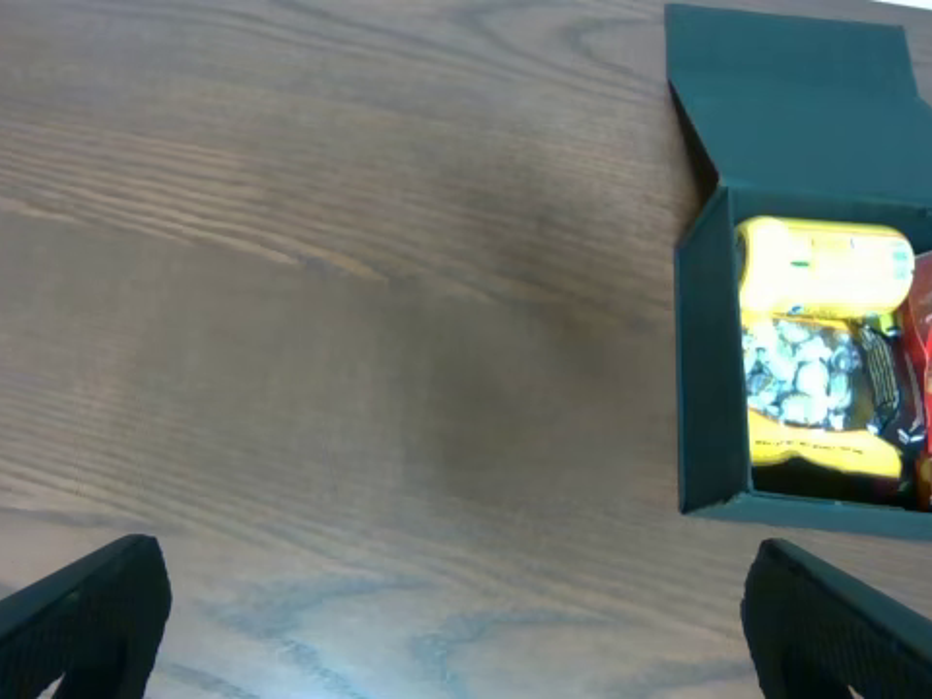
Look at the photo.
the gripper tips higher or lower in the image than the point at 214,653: Higher
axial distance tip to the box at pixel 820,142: 37 centimetres
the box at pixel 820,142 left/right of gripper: Right
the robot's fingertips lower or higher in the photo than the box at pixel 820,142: Lower
